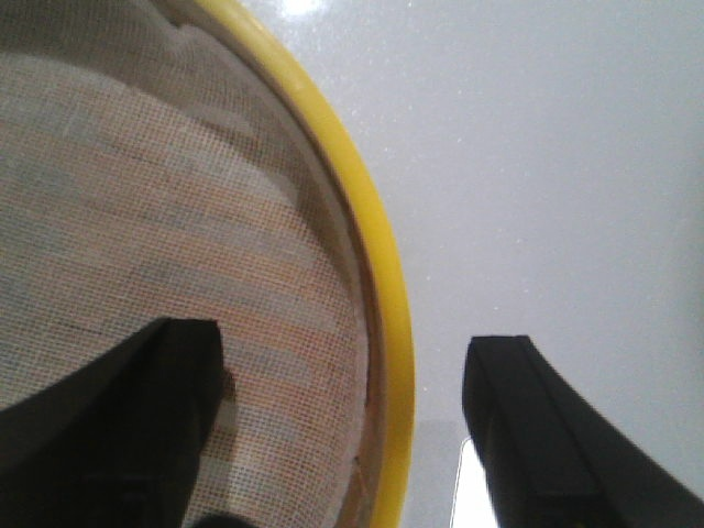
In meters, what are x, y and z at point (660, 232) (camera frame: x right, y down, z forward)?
(0.108, -0.002, 0.191)

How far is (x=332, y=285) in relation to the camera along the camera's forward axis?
14.6cm

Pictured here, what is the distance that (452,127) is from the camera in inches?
7.37

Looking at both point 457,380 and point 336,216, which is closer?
point 336,216

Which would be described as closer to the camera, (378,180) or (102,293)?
(102,293)

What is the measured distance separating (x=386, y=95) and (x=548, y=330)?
9.8 centimetres

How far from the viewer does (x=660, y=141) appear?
7.64 inches

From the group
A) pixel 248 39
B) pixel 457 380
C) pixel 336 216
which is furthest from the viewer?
pixel 457 380

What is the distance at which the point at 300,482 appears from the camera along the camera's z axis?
0.14m

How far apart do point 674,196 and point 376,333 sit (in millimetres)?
132

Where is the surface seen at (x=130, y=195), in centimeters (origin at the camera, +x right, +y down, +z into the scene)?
(-6.1, -1.2, 14.9)

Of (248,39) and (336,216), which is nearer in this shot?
(248,39)

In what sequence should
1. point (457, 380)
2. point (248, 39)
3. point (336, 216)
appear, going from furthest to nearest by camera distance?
point (457, 380) > point (336, 216) > point (248, 39)

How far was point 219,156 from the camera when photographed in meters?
0.15

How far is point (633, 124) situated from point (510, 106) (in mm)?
45

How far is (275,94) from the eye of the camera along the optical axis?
0.429ft

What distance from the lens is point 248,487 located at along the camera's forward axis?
0.472 ft

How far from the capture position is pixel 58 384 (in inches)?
3.27

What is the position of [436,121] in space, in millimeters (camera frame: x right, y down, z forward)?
(29, -41, 187)

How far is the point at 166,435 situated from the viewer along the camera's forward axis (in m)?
0.08

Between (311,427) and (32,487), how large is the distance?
87 millimetres

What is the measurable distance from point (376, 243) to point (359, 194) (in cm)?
1.2
